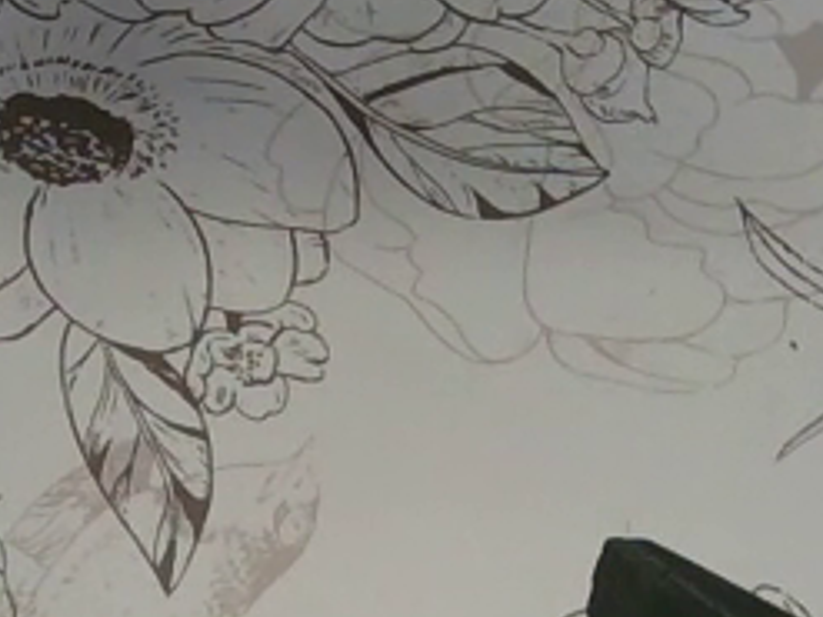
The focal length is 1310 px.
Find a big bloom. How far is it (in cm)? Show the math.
Location: (124, 175)
Endpoints: (37, 321), (69, 9)
Span in pixels = √((69 - 37)² + (321 - 9)²) = 314 px
Physical span ≈ 5.2 cm
Distance = focal length · physical span / span in pixels = 1310 · 5.2 / 314 = 21.7 cm
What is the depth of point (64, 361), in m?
0.227
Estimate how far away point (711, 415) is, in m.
0.238
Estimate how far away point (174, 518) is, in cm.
23.6
